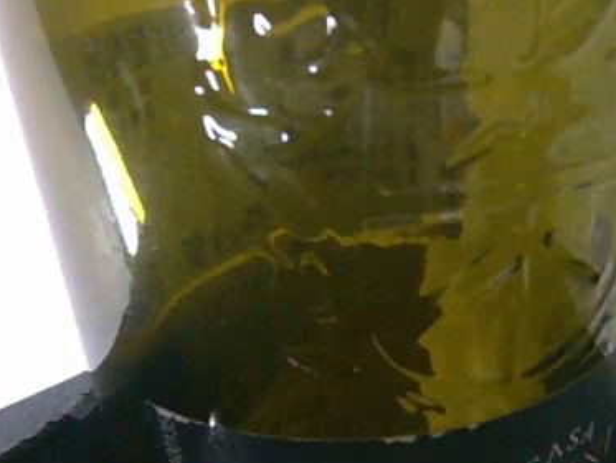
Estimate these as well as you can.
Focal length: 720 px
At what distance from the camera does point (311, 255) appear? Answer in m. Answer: 0.071 meters, roughly.
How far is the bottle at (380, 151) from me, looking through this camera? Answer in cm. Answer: Roughly 6.8 centimeters from the viewpoint.
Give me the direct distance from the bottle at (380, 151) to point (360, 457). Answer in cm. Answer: roughly 3.1 centimeters
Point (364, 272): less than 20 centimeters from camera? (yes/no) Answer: Yes.
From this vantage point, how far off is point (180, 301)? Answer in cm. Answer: It's about 7.7 centimeters away.
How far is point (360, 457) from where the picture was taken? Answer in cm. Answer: Roughly 7.1 centimeters from the viewpoint.
